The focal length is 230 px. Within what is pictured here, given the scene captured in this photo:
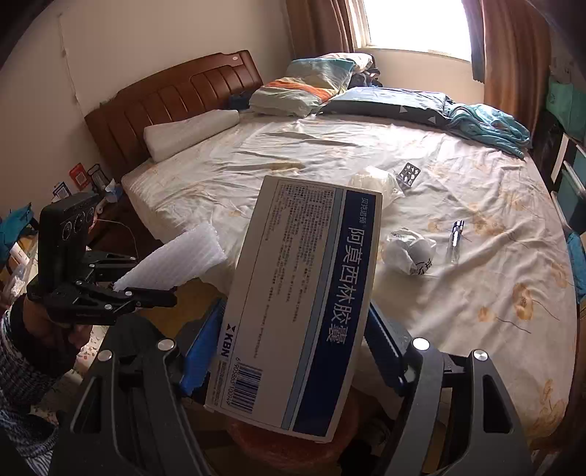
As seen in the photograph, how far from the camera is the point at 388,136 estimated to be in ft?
2.365

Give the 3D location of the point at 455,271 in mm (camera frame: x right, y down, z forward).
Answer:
(278, 46, 303)

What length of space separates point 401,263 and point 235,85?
1927mm

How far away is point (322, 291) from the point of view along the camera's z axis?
9.9 centimetres

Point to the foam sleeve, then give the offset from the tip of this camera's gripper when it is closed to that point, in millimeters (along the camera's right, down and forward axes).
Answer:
(175, 263), offset (-105, -19, 57)

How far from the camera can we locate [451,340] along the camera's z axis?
234 mm

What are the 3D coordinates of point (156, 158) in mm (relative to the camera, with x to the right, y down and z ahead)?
(-743, -477, 1032)

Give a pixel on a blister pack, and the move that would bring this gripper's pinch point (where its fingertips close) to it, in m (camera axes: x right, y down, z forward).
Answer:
[410,175], offset (0.298, -0.207, 0.358)

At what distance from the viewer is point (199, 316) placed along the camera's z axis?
3.267 ft

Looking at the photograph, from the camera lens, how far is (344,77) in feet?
3.978

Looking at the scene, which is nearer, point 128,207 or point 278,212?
point 278,212

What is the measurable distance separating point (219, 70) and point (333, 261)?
2.002 m

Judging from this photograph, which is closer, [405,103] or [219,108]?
[405,103]

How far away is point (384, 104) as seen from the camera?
852 mm

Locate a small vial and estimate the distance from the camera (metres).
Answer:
[456,238], 0.326 metres

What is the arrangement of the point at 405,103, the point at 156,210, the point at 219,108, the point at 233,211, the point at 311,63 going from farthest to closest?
the point at 219,108 > the point at 311,63 > the point at 405,103 > the point at 156,210 > the point at 233,211

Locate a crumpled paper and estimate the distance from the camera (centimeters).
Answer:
[408, 252], 29.6 centimeters

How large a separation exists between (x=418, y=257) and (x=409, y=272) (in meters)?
0.026

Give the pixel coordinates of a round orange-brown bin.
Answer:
[293,450]

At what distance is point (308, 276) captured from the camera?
0.336 feet

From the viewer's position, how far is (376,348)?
85mm

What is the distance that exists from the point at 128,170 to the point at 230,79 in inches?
43.17
